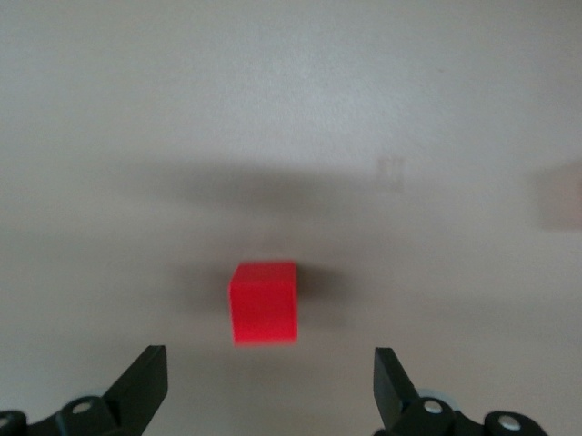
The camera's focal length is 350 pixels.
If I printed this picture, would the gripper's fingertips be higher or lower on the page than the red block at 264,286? Lower
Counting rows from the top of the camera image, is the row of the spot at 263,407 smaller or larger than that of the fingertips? Larger
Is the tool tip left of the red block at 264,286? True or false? False
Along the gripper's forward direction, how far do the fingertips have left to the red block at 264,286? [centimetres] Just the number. 8.3
